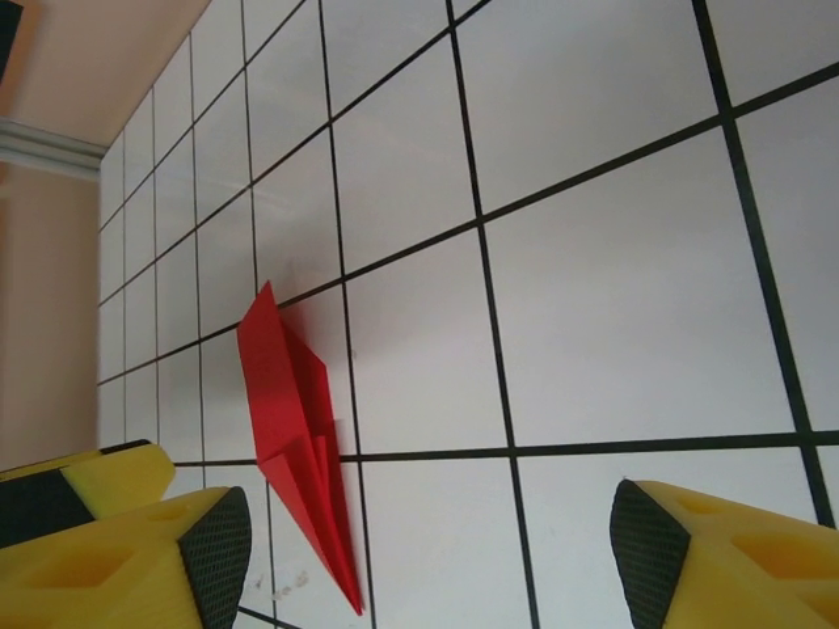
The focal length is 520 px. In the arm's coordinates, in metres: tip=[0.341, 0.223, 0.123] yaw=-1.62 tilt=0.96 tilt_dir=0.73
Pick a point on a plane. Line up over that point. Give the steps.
Plane: at (295, 446)
Going straight down, the gripper lands at: (667, 456)
Offset right in the picture ≈ -0.204 m
Offset up in the picture ≈ -0.005 m
Picture right, in the arm's axes = (cos(yaw), sin(yaw)) = (cos(-1.62), sin(-1.62)) = (-0.049, -0.999)
Picture up, in the arm's axes = (-sin(yaw), cos(yaw)) = (0.999, -0.049)
Move = offset right × picture right + offset up × picture up = -0.204 × (-0.049, -0.999) + (-0.005) × (0.999, -0.049) = (0.005, 0.204) m
New position = tip + move = (0.341, 0.223) + (0.005, 0.204) = (0.346, 0.427) m
Distance to move = √(0.005² + 0.204²) = 0.204 m
Already lined up (within 0.02 m)? 0.204 ≥ 0.02, so no
